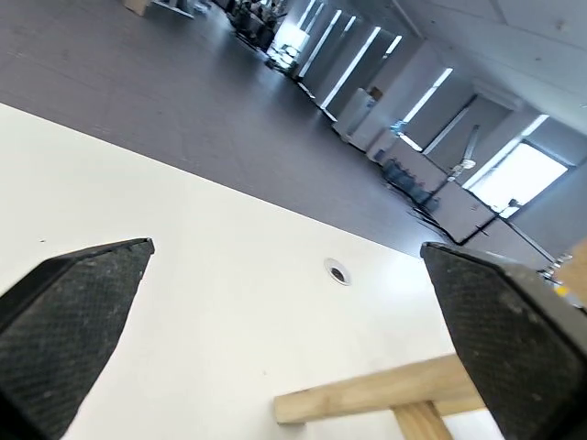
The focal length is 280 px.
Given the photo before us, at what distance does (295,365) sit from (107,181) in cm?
29.0

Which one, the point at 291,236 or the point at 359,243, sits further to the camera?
the point at 359,243

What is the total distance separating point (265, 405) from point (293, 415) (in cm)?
2.7

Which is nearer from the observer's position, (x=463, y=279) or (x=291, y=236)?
(x=463, y=279)

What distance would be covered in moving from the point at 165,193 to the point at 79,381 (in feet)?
1.090

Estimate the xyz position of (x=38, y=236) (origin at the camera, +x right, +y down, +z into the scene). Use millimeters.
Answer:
(-209, 3, 227)

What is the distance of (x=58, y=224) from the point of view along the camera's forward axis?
9.67 inches

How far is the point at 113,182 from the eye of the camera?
320 mm

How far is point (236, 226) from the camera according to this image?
40.6cm

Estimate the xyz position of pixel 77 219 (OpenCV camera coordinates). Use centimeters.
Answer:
(-20.1, -1.3, 26.0)

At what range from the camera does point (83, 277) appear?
0.065 m

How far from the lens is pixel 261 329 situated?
296 mm

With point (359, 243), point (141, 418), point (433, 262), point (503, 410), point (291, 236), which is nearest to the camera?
point (503, 410)

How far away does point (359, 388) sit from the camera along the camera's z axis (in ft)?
0.606

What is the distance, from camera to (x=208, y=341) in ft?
0.820

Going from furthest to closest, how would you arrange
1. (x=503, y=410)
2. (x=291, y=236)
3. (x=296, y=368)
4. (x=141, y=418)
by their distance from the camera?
(x=291, y=236) → (x=296, y=368) → (x=141, y=418) → (x=503, y=410)

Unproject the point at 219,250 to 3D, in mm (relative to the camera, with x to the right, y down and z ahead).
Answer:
(-92, 22, 345)

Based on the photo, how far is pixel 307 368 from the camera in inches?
11.55

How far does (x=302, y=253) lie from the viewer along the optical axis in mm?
465

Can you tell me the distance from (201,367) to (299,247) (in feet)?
0.895

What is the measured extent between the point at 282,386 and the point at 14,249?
0.246 m

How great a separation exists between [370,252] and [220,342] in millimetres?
473
